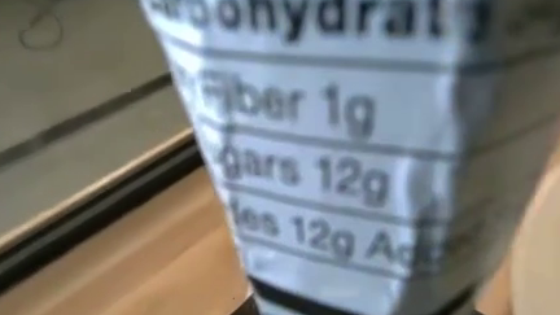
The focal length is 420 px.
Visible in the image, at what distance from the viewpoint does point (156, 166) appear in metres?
0.319

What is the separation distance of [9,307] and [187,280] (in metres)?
0.111

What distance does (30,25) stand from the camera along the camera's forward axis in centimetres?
207.4

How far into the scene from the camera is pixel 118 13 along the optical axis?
2.137 metres

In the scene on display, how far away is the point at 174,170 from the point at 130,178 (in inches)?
1.26

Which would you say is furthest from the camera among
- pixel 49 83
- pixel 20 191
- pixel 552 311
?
pixel 49 83

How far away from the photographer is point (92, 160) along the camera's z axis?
4.941 ft

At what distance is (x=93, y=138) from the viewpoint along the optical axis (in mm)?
1574

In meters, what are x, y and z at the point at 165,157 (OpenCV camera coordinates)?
(-0.087, 0.000, 0.325)

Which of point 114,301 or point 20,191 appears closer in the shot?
point 114,301

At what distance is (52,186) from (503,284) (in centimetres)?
147.3

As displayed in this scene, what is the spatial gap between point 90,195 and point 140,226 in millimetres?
41

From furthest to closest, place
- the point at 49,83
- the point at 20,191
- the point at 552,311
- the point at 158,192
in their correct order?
the point at 49,83 > the point at 20,191 > the point at 158,192 > the point at 552,311

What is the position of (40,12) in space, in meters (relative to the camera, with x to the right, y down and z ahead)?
(-1.168, -0.708, 2.149)

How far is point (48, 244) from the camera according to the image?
282 millimetres

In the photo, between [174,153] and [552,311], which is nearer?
[552,311]

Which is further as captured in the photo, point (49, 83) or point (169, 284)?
point (49, 83)

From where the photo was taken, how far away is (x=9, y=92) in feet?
5.753

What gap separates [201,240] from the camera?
0.967 feet

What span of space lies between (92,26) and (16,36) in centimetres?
33.7

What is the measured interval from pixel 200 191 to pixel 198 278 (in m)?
0.072

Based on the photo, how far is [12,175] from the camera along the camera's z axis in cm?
146.2

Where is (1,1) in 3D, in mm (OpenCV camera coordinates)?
(-1392, -777, 2214)
